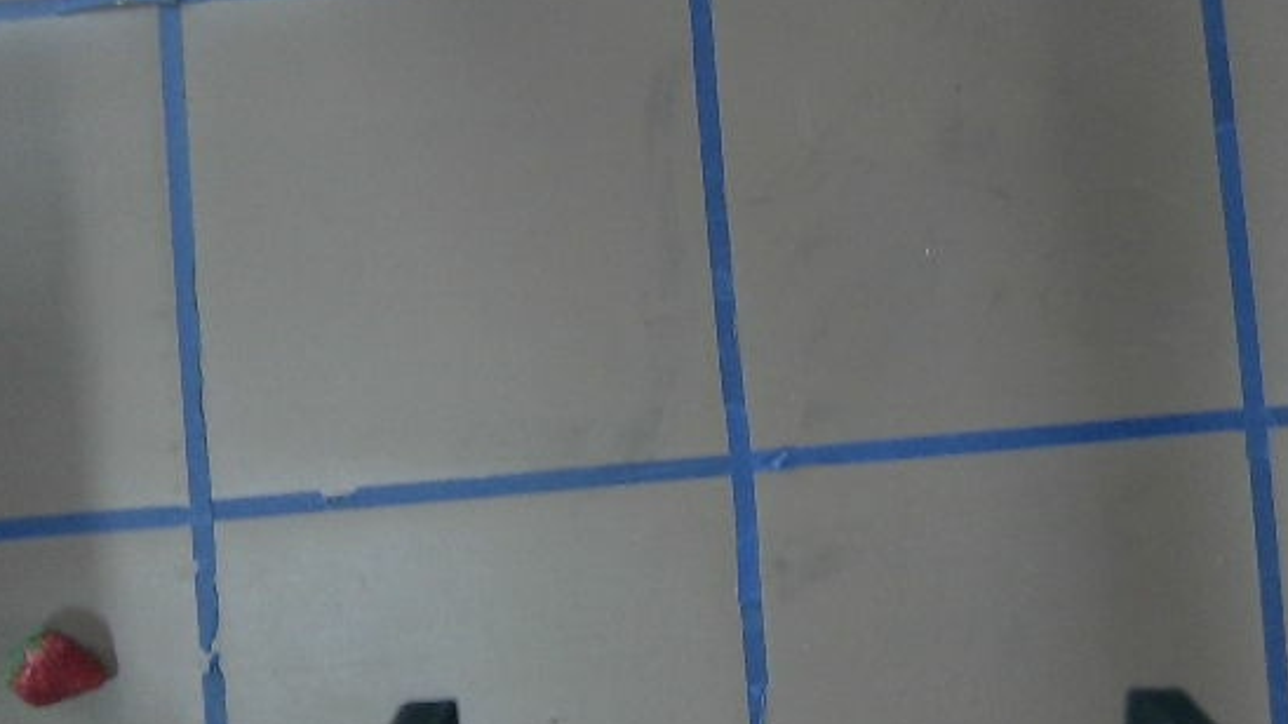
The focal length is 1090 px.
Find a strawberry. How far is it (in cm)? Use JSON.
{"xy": [55, 666], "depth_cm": 46.9}
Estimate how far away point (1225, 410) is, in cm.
49.8
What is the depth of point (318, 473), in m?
0.491
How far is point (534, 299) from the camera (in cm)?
49.4
